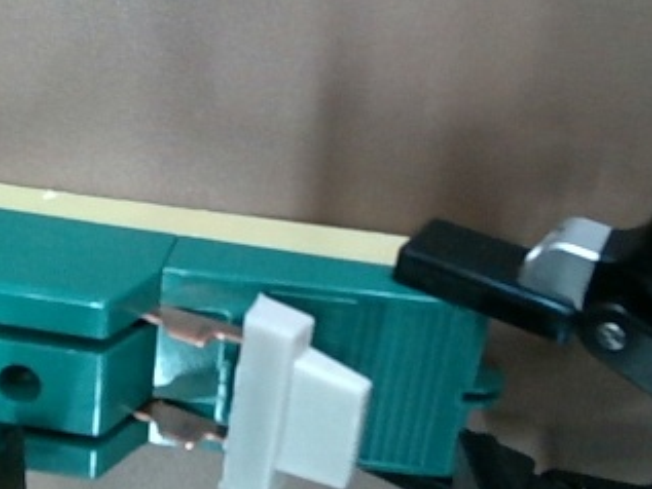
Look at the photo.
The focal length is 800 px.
<question>how far is the spot at pixel (457, 383) from the spot at pixel (350, 109) in real life</question>
<answer>~0.063 m</answer>
<question>In this image, which is closer: the spot at pixel (319, 372) or the spot at pixel (418, 50)?</question>
<answer>The spot at pixel (319, 372)</answer>
<question>So how far away from us is the spot at pixel (142, 387) in this picture?</question>
<answer>~0.166 m</answer>
<question>Along the viewing direction, how far away is the spot at pixel (457, 383)?</question>
<answer>~0.170 m</answer>
<question>Please tell me whether the spot at pixel (1, 342) or the spot at pixel (350, 109) is farther from the camera.</question>
<answer>The spot at pixel (350, 109)</answer>
